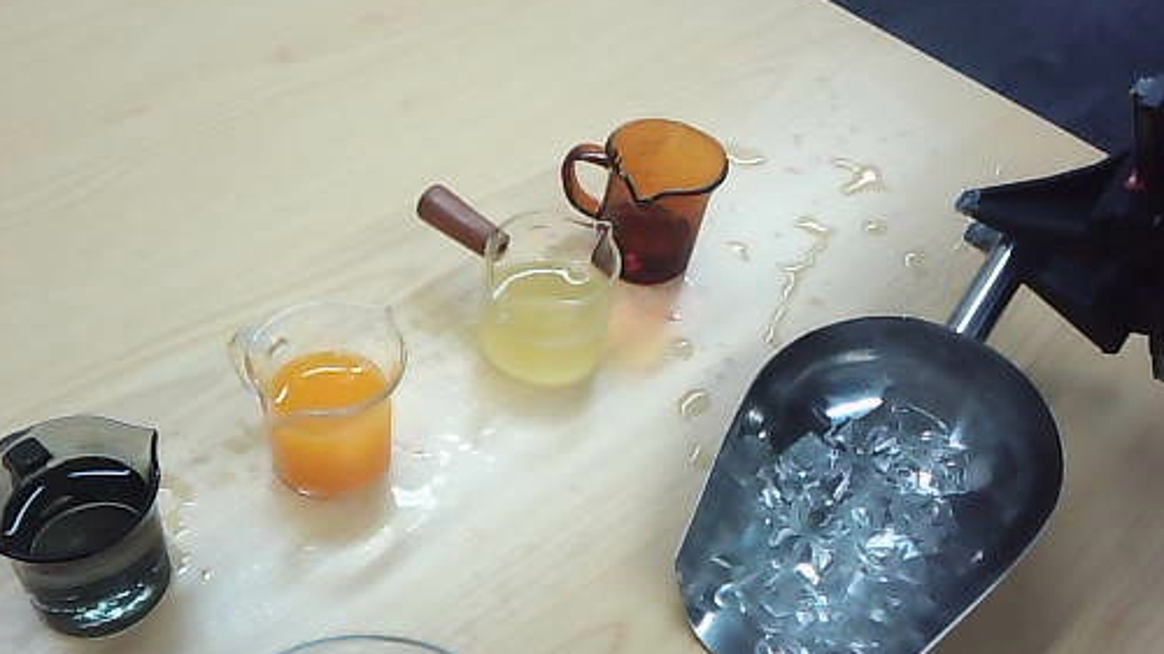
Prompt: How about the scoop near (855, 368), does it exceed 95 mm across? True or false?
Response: true

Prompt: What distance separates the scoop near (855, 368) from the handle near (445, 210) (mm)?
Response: 195

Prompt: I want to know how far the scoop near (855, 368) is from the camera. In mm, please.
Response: 443

